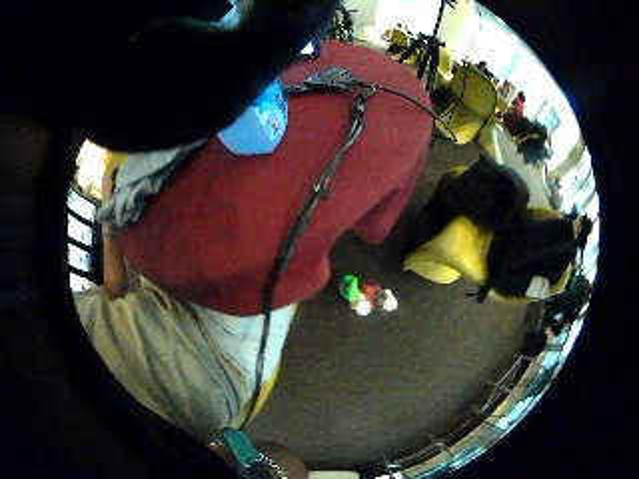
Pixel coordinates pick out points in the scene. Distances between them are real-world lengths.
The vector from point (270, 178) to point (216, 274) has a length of 125 mm.
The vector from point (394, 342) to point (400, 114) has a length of 1073 mm.
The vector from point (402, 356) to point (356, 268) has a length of 673 mm.
